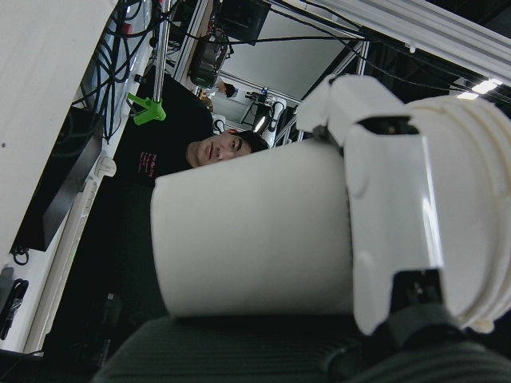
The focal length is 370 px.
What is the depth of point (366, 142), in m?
0.087
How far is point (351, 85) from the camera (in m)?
0.104
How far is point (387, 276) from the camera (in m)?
0.079
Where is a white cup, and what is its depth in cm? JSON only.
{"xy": [248, 231], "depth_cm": 10.9}
